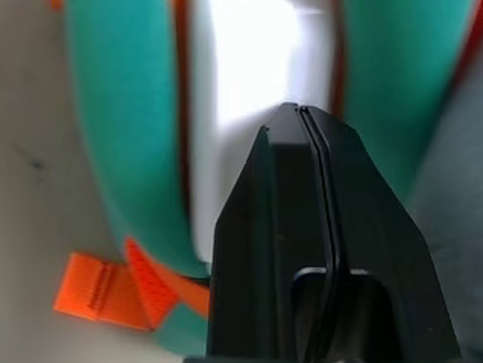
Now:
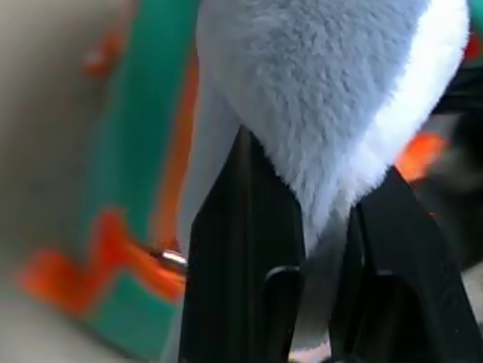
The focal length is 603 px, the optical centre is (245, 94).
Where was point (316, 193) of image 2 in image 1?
moved
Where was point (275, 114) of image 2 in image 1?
moved
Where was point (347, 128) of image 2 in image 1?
moved
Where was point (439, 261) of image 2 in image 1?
on the gripper
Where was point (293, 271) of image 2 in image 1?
on the gripper
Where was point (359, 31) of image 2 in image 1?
moved
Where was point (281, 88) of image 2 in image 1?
moved
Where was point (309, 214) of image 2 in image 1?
moved
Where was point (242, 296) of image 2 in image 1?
on the gripper
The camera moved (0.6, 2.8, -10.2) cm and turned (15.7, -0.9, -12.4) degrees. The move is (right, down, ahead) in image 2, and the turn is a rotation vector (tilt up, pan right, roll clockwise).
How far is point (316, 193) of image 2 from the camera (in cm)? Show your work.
Match in image 1: it moved, so can't triangulate
Depth ≈ 9.9 cm
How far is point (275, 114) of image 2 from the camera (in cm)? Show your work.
Match in image 1: it moved, so can't triangulate
Depth ≈ 10.4 cm
